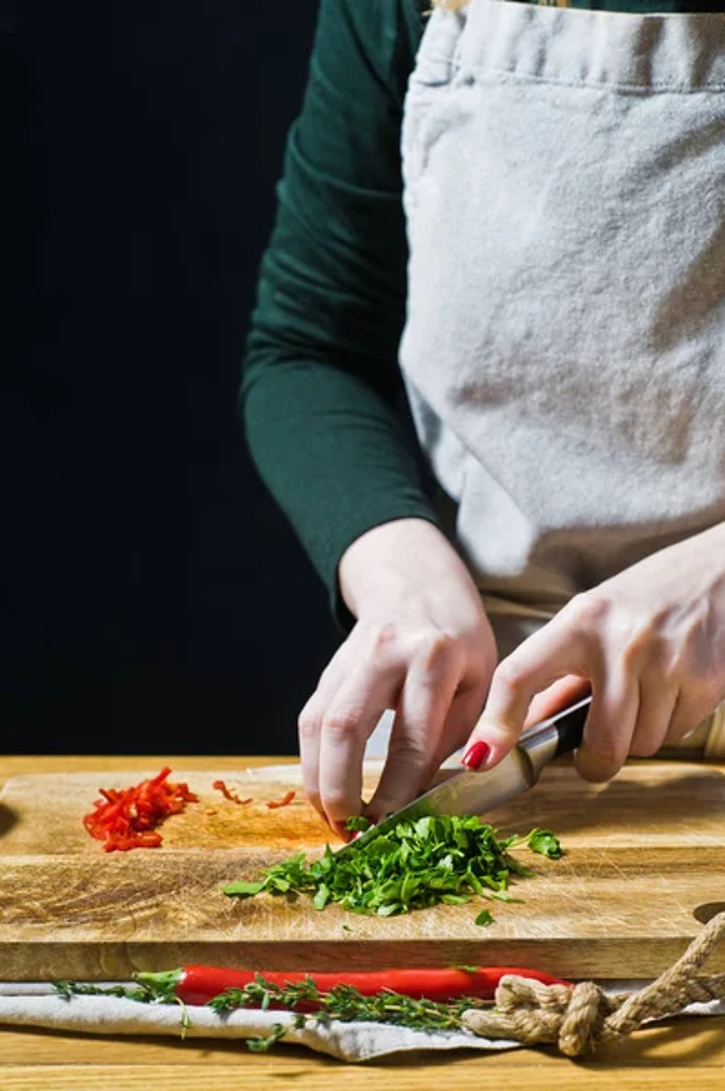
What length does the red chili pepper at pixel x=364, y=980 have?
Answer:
6.7 inches.
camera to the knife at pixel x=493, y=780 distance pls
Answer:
39.8 inches.
